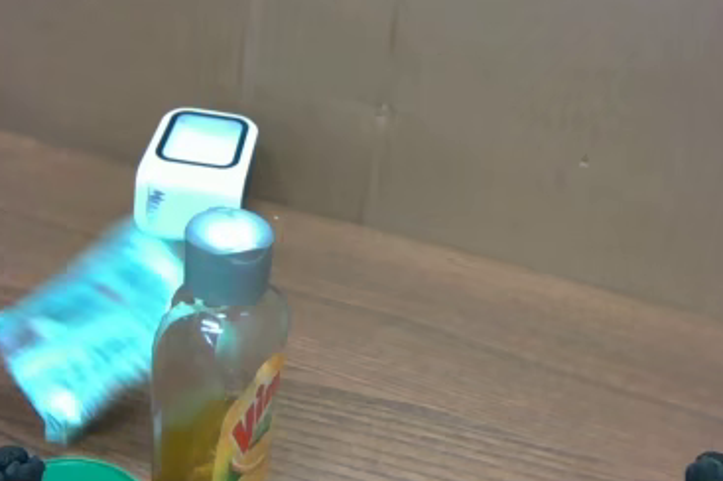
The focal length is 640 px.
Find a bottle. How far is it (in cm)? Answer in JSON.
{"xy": [227, 322], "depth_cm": 22.5}
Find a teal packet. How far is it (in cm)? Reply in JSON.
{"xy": [73, 336], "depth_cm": 33.9}
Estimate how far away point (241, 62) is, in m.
0.636
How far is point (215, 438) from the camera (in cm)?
23.3
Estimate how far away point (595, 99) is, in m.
0.558
